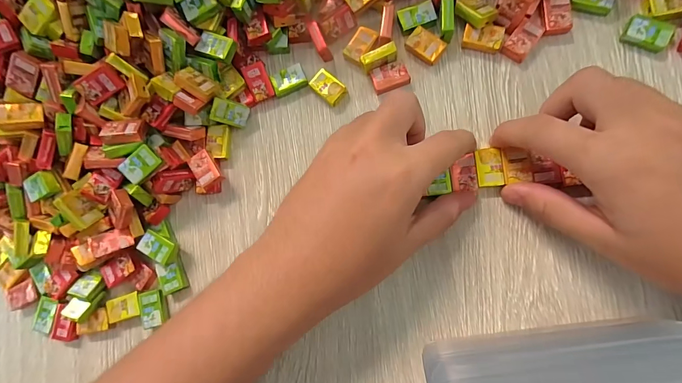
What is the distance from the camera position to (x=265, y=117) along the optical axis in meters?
0.27

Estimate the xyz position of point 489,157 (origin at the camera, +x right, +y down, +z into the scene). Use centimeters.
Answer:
(9.8, -2.2, 22.4)

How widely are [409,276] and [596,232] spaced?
0.354 ft

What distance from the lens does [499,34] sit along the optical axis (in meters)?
0.24

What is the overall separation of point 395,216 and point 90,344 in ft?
0.85

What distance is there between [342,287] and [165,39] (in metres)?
0.20

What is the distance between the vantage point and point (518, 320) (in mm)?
215

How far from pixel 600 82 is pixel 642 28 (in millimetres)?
85

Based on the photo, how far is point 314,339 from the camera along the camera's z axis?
0.24 meters

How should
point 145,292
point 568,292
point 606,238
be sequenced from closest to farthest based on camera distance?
point 606,238, point 568,292, point 145,292

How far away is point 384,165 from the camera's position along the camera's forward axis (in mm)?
178

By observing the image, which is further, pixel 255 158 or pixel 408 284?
pixel 255 158

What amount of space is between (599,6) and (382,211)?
0.21 m

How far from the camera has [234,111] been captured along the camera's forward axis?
0.828 ft

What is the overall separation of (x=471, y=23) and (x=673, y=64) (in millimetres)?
132

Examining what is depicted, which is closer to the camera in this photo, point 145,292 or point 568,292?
point 568,292

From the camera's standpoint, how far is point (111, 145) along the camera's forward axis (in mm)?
233

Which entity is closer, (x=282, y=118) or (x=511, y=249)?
(x=511, y=249)

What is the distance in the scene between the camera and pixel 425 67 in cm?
24.9

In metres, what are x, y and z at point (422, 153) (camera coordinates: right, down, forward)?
(0.044, -0.020, 0.182)

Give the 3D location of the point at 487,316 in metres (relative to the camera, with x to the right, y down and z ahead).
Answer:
(0.094, 0.080, 0.219)

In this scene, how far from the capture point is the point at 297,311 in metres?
0.18

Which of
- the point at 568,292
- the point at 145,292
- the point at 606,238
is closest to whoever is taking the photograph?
the point at 606,238
